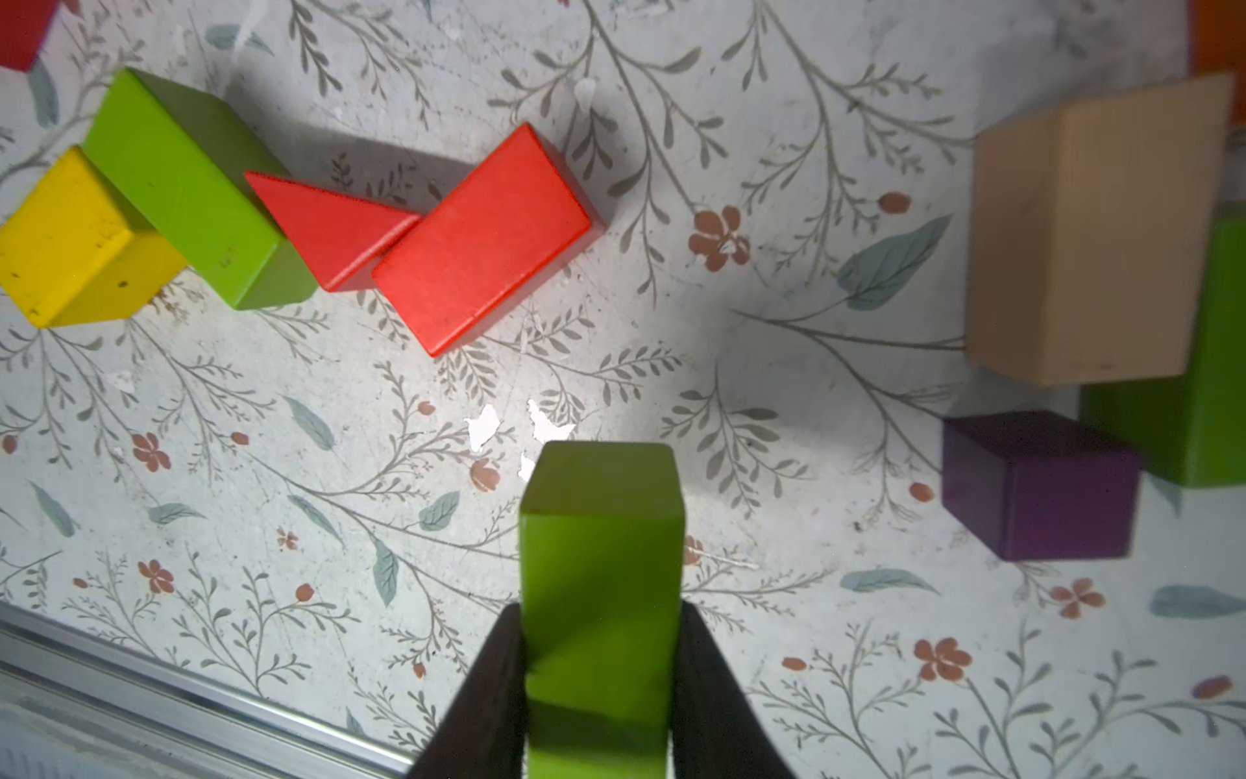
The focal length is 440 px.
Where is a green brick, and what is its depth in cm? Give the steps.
Location: (599, 526)
Edges: (521, 610), (680, 610)
Apparent span = 680 - 521 = 159 px
Physical span ~ 2.8 cm
Distance = focal length * physical span / apparent span = 440 * 2.8 / 159 = 7.7 cm
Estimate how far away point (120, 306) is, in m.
0.162
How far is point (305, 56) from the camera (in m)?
0.141
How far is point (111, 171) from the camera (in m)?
0.129
